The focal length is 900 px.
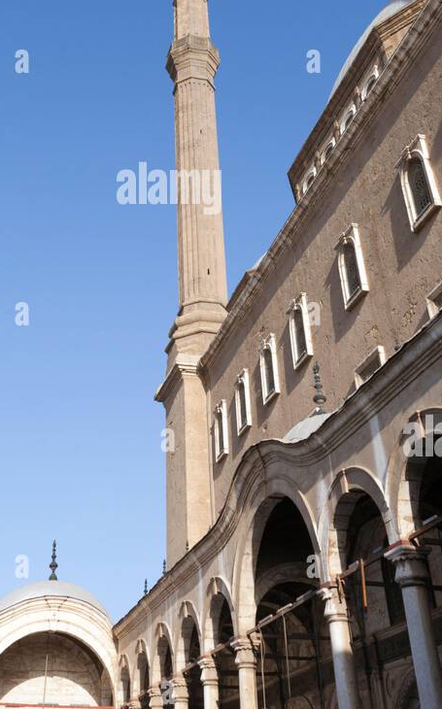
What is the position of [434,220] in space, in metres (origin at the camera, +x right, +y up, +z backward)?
(3.68, 2.32, -15.54)

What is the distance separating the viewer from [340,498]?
13592mm

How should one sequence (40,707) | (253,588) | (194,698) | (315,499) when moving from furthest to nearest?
(40,707), (194,698), (253,588), (315,499)

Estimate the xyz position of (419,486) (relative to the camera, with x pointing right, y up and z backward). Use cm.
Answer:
(251, -164, -1193)

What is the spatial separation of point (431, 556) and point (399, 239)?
564 cm

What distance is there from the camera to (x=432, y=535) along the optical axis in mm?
16460

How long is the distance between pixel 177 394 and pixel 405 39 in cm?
1468

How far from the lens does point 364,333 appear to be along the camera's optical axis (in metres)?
17.8

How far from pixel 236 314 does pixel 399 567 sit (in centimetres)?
1359

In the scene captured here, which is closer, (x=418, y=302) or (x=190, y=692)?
(x=418, y=302)

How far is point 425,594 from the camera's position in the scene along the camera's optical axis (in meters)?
11.6

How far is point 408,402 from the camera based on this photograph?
11723mm

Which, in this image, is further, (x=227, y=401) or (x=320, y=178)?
(x=227, y=401)

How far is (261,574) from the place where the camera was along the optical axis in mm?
19468

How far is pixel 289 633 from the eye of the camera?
2086cm

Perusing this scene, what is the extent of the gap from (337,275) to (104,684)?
17776mm

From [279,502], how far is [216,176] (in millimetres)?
16783

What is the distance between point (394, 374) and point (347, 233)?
7291mm

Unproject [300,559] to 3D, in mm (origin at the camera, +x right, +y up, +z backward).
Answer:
(1684, -4342, -20161)

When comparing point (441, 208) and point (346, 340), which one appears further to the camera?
point (346, 340)

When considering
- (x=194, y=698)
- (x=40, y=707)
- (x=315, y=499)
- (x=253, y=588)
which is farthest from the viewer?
(x=40, y=707)

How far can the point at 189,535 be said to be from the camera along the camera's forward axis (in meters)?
25.7

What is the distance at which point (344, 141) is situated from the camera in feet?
60.9
